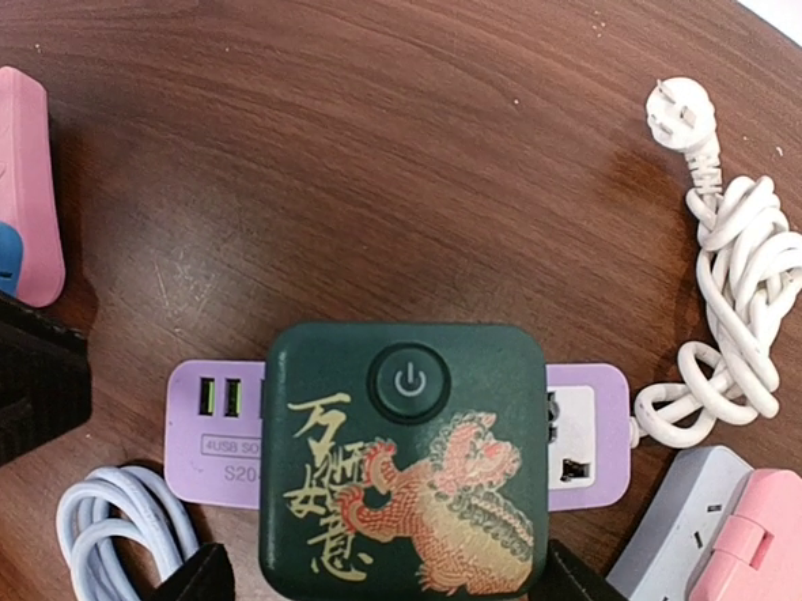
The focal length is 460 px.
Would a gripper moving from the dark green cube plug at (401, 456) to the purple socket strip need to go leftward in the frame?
yes
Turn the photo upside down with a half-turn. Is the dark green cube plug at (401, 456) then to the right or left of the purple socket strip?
left
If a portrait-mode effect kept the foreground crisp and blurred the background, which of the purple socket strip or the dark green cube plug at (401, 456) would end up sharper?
the dark green cube plug
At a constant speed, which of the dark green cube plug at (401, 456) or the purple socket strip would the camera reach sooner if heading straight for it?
the dark green cube plug
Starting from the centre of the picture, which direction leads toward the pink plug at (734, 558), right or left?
right
